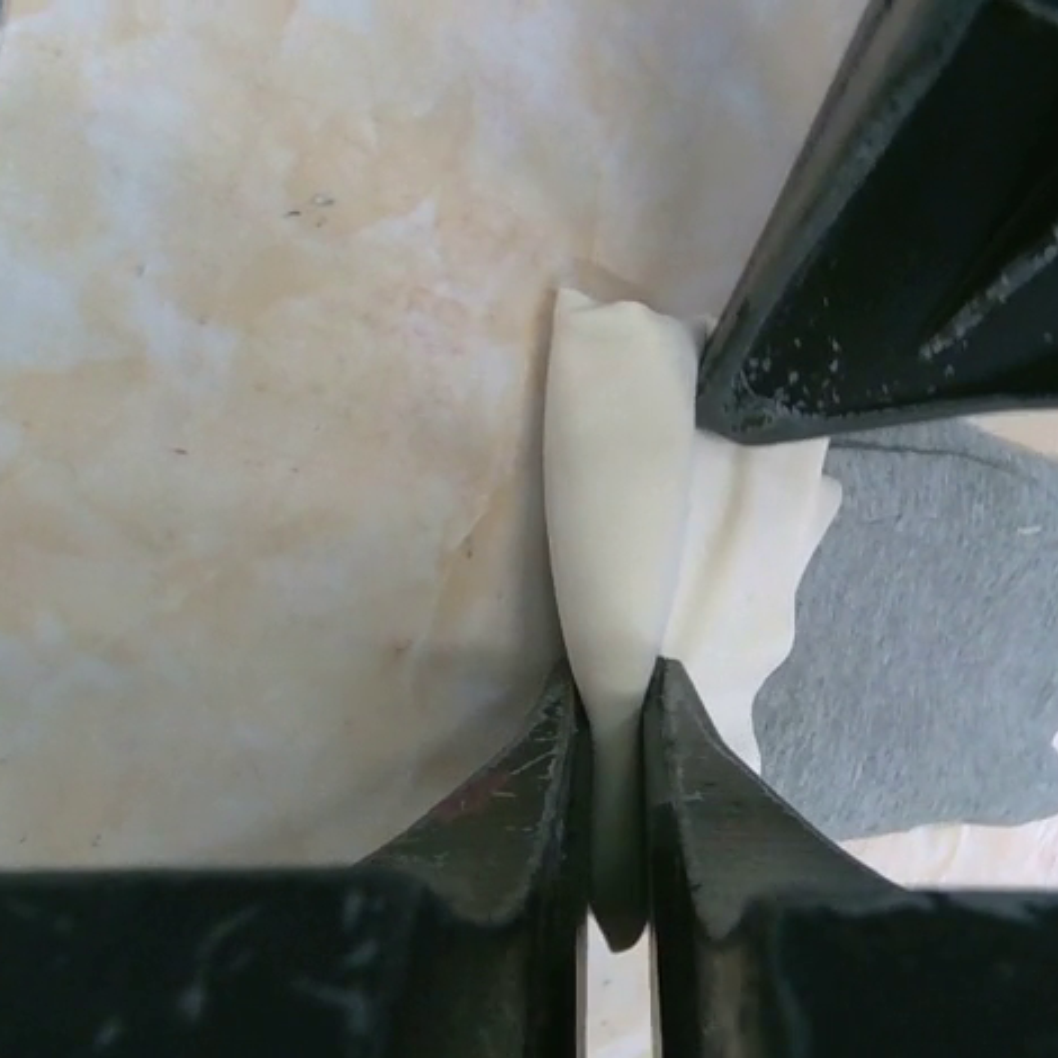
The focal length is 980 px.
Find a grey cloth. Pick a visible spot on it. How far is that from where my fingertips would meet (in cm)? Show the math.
Where the fingertips would meet: at (625, 681), depth: about 14.9 cm
Grey cloth: at (971, 584), depth: about 22.3 cm
Ahead = object depth - fingertip depth = 22.3 - 14.9 = 7.4 cm
Right of the fingertips: about 7.7 cm
Down from the fingertips: about -1.2 cm
Distance = sqrt(ahead^2 + right^2 + down^2) = sqrt(7.4^2 + 7.7^2 + (-1.2)^2) = 10.7 cm
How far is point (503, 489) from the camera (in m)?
0.135
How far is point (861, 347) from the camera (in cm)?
12.2
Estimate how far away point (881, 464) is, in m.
0.183
